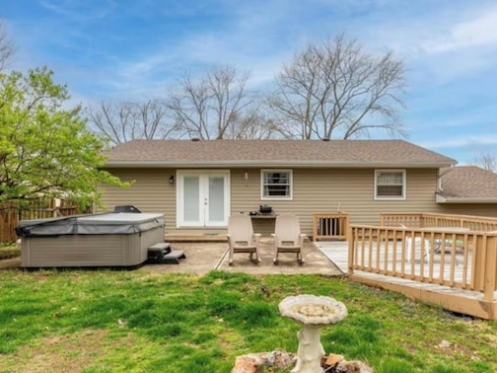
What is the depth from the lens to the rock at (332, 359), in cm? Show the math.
Opposite edges: (324, 359), (343, 359)
Real size across the view ≈ 14.8 cm
Apparent size = 343 − 324 = 19 px
Focal length ≈ 350 px
Distance = focal length × real size ÷ apparent size = 350 × 14.8 ÷ 19 = 272.6 cm
